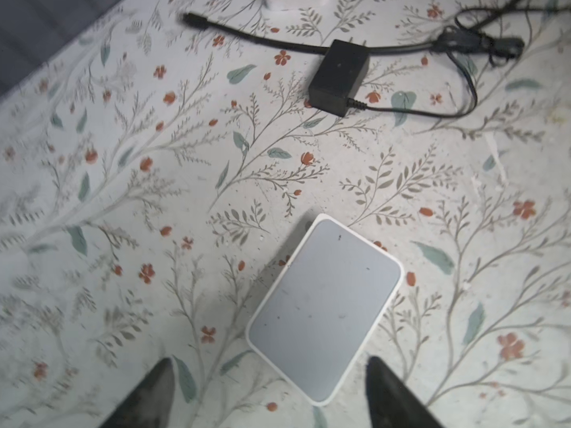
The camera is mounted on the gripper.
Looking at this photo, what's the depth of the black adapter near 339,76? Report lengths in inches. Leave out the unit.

9

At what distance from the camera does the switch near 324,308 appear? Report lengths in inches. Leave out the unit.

7

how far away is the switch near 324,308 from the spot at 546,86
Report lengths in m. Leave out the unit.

0.23

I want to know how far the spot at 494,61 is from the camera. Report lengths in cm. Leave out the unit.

24

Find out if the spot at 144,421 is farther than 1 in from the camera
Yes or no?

Yes

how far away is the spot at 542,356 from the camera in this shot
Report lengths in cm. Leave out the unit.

18

